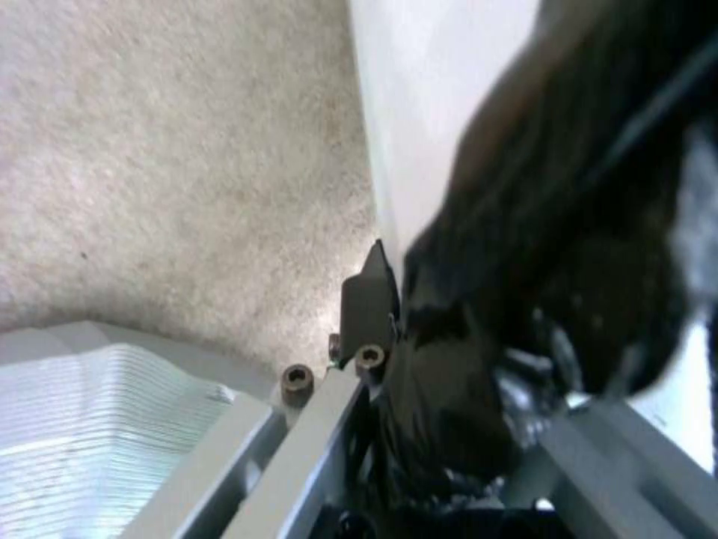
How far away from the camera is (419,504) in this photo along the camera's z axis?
76 millimetres

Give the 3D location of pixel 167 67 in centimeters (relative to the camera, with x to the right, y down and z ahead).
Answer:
(-13.5, -10.8, 25.5)

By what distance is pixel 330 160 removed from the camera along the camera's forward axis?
1.102 ft

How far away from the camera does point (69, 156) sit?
250 millimetres

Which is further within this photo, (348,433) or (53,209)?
(53,209)

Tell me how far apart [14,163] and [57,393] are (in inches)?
4.75

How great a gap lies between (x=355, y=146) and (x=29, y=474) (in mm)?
281

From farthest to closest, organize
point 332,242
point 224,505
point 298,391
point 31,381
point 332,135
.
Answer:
point 332,242 → point 332,135 → point 31,381 → point 298,391 → point 224,505

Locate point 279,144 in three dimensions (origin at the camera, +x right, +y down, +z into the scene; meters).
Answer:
(-0.067, -0.081, 0.309)

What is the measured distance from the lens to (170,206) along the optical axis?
11.45 inches

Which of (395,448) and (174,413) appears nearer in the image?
(395,448)

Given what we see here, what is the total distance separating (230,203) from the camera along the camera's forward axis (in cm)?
31.0

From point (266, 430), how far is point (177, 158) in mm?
254

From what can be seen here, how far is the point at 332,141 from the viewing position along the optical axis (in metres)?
0.33

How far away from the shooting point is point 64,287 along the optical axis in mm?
279

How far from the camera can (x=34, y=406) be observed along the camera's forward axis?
0.682 feet

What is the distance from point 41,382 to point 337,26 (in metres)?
0.28

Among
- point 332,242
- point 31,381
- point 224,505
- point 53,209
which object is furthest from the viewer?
point 332,242

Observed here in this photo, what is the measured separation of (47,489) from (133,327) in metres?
0.14

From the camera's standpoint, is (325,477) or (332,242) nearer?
(325,477)

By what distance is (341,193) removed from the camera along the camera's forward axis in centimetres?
35.4

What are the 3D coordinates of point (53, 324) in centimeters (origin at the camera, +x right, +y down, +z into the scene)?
(-24.2, 3.2, 28.6)

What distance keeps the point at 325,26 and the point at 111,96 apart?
0.16 meters
